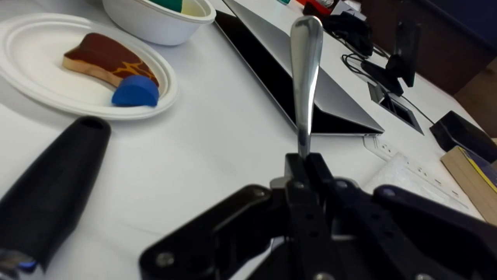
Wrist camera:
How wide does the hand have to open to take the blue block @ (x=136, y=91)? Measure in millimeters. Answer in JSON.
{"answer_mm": 35}
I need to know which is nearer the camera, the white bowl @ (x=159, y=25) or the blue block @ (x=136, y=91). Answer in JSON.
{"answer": "blue block"}
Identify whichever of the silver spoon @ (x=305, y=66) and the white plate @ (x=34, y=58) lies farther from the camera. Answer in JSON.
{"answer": "white plate"}
